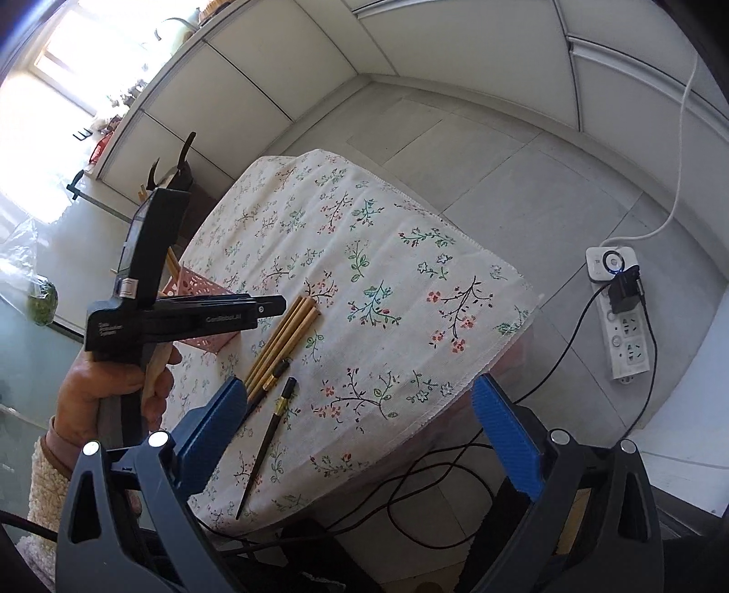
The point at <339, 179> closer than 10 inches to the lens? Answer yes or no. No.
Straight-line distance, the point at <240, 101> to the point at <549, 358>? The segment joining the point at <240, 101> and the point at <549, 358> has a length of 55.5 inches.
Q: distance between the point at <482, 435> and the point at <339, 179>? Taking depth into account, the point at <482, 435> and the point at <339, 179> are 17.2 inches apart.
the point at <549, 358> or the point at <503, 179> nearer to camera In the comparison between the point at <549, 358> and the point at <503, 179>, the closer to the camera is the point at <549, 358>.
Let me know the depth of the point at <240, 101>. In this image, the depth of the point at <240, 101> is roughly 36.8 inches.
how much further is the point at <482, 435> than the point at <363, 329> from the cam The depth of the point at <482, 435> exceeds that of the point at <363, 329> by 5.2 inches.
Could you work out the distance between the point at <488, 104> and the point at <503, 179>? The point at <488, 104> and the point at <503, 179> sit about 12.1 inches from each other.
